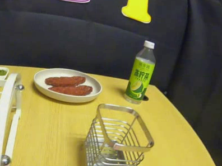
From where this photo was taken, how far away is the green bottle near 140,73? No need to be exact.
554 millimeters
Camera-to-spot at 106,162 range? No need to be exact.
251 millimeters
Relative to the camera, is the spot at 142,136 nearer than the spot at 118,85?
Yes
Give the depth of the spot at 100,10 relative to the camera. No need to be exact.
741 millimeters
